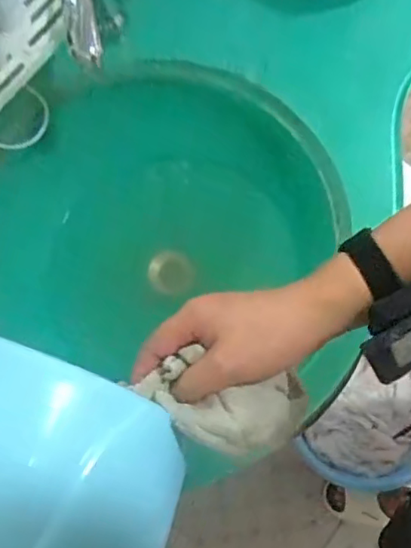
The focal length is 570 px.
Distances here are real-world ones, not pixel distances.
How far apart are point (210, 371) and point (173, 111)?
425mm

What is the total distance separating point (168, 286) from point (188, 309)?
325 millimetres

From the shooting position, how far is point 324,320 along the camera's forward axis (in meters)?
0.378

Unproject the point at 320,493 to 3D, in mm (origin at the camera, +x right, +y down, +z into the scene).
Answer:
(265, 506, 1212)

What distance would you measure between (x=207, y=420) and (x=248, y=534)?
973 millimetres

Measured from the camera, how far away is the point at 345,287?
0.376 m

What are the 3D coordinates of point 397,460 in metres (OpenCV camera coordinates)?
(0.434, 0.425, 1.187)

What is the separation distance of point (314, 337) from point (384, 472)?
964 millimetres

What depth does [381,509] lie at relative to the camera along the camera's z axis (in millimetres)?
1185

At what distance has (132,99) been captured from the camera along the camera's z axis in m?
0.727

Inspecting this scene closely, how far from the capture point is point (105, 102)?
72.6cm

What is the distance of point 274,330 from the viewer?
381 millimetres

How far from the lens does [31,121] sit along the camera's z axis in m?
0.709

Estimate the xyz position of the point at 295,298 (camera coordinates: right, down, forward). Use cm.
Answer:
(6.3, 2.0, 39.1)

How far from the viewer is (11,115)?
0.701 meters

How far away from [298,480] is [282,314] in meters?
0.958

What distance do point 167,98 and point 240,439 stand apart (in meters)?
0.465

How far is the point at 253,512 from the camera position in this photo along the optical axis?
1217mm
